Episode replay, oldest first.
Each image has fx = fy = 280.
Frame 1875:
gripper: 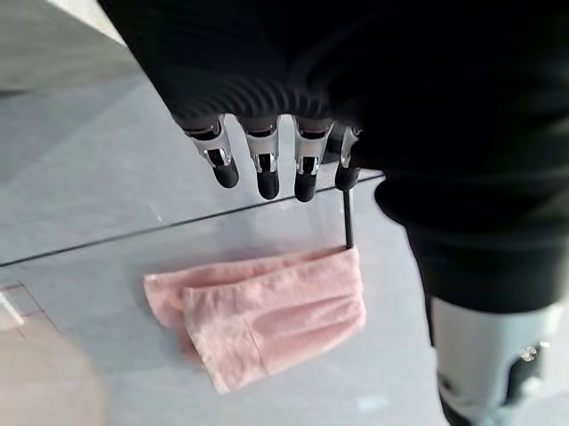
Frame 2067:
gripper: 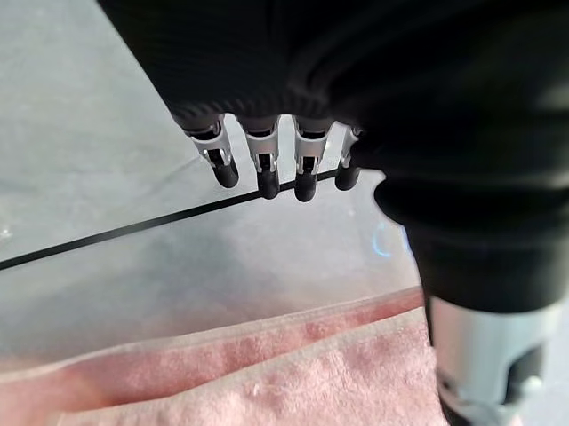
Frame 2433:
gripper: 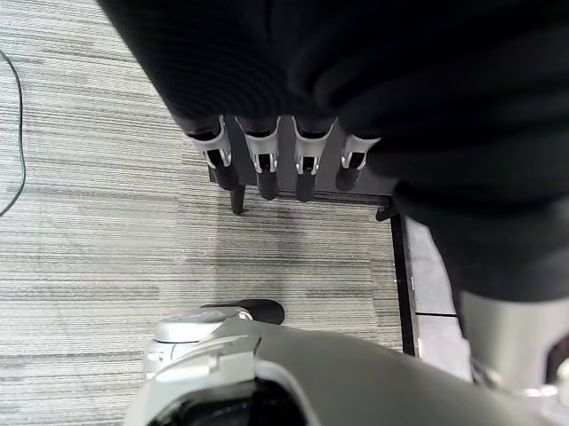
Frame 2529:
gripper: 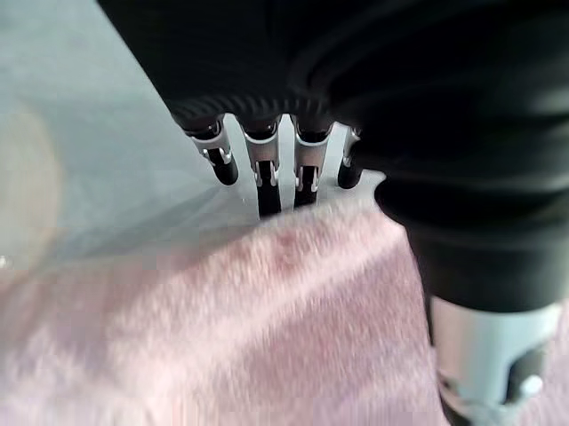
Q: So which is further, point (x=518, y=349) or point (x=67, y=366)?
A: Point (x=67, y=366), by depth.
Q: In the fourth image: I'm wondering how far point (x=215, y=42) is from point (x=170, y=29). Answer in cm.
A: ~0.8 centimeters
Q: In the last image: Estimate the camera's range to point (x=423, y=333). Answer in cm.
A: Depth: 14.3 centimeters.
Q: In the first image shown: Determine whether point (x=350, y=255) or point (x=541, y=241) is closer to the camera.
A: Point (x=541, y=241), I think.
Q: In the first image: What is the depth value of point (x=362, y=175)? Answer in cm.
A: Around 47.4 centimeters.
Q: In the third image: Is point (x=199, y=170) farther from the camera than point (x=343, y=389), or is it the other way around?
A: Point (x=199, y=170), it's more distant.
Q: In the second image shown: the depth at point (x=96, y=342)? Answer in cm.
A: Roughly 21.3 centimeters.
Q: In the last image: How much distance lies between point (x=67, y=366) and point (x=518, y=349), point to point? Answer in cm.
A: The distance is about 17.8 centimeters.
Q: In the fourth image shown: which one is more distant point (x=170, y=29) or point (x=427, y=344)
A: Point (x=427, y=344) is the more distant one.
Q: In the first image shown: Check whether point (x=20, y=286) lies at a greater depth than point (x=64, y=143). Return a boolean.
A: true
